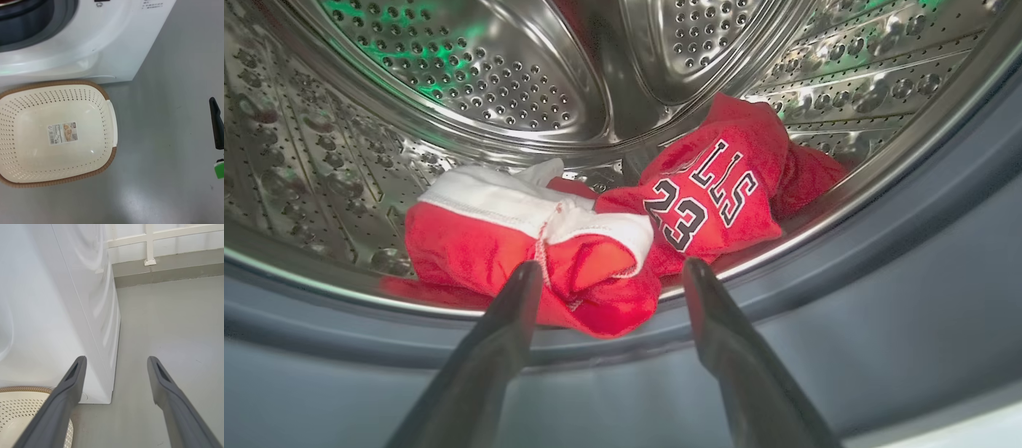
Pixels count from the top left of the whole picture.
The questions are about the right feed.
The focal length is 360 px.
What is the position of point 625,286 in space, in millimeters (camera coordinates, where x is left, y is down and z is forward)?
(-1, 26, 146)

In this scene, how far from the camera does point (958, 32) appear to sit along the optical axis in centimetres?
22.6

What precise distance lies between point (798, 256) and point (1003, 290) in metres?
0.067

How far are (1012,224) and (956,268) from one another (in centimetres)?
2.3

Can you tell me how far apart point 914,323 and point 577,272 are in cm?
12.8

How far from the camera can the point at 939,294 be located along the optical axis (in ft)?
0.432

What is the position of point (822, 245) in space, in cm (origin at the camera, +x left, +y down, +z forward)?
(-8.8, 1.0, 15.8)

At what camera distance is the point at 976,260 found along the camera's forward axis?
128 millimetres

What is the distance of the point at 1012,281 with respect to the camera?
118 mm

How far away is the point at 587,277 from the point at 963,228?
0.145 m

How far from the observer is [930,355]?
0.124m

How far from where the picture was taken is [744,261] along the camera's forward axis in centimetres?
16.1

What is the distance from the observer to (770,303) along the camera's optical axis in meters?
0.152

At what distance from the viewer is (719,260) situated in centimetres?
16.3
